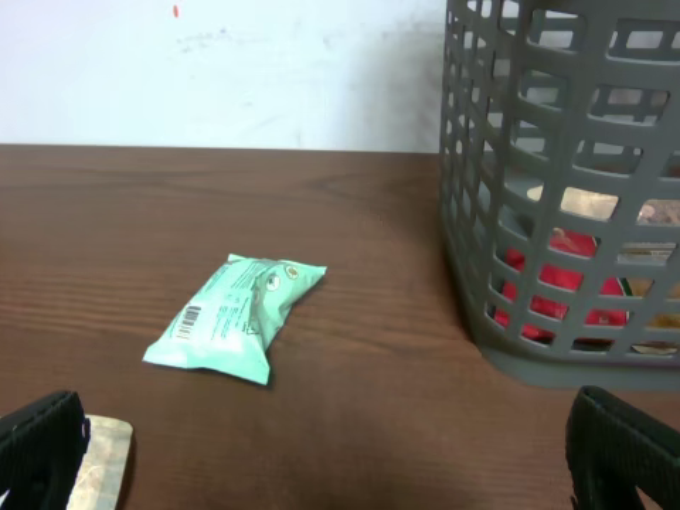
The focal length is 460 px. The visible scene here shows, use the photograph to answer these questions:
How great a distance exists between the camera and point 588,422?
0.082 m

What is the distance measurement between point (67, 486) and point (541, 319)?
0.775ft

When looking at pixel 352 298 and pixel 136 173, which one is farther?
pixel 136 173

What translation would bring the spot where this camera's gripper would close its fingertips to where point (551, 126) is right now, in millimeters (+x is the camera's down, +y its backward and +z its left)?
(-88, -105, -97)

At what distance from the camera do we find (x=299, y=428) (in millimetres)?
276

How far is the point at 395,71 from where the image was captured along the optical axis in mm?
557

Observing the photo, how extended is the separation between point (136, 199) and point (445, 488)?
420mm

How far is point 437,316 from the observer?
0.362 m

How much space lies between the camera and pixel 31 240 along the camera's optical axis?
0.425 metres

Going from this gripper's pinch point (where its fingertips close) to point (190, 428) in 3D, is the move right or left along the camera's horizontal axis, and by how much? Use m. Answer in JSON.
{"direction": "left", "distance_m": 0.082}

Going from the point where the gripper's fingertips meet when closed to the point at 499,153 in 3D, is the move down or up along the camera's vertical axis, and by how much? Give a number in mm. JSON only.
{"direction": "up", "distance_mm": 85}

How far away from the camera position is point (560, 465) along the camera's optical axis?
0.086 meters

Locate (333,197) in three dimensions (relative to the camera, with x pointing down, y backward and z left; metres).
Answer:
(-0.063, -0.510, 0.008)

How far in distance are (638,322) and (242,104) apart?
1.608ft

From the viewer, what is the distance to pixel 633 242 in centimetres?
21.6

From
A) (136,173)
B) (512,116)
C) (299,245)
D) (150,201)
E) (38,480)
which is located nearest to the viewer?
(38,480)

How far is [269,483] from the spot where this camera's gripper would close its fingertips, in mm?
180

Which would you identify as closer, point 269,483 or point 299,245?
point 269,483

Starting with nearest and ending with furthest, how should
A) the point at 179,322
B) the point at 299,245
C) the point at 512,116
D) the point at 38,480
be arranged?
the point at 38,480
the point at 512,116
the point at 179,322
the point at 299,245

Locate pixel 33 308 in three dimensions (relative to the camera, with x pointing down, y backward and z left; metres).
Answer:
(0.043, -0.348, 0.246)

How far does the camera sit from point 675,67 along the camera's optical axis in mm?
168

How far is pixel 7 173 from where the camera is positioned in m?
0.540

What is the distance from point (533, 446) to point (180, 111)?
53.9 centimetres

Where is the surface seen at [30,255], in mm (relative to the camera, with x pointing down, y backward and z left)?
(1, -404, 289)

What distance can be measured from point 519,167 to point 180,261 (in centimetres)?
29.7

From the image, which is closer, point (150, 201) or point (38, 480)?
point (38, 480)

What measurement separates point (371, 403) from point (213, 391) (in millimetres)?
103
